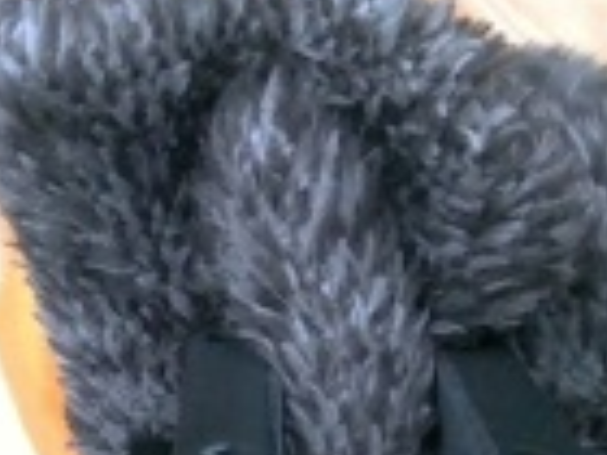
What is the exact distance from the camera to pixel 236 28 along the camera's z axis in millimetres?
86

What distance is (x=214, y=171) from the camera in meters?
0.088

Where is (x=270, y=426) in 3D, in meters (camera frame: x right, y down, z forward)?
(-0.003, 0.017, 0.079)

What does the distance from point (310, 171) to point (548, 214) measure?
0.023 metres

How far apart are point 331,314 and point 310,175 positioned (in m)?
0.013

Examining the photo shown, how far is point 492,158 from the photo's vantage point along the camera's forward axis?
0.087m

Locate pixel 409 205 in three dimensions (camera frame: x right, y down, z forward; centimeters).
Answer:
(1.0, -0.2, 8.9)

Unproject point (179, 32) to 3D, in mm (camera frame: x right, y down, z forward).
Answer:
(-11, -17, 85)

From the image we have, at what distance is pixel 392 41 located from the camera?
87 mm

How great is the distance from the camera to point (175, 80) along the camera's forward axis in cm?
8.6

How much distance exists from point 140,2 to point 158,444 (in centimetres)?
4.1

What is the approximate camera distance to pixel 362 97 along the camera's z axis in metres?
0.087

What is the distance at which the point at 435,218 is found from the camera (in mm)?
89

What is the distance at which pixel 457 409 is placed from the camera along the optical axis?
0.270 feet

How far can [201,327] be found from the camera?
0.091m

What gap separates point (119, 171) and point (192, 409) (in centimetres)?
2.3

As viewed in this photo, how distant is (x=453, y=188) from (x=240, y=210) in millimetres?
20
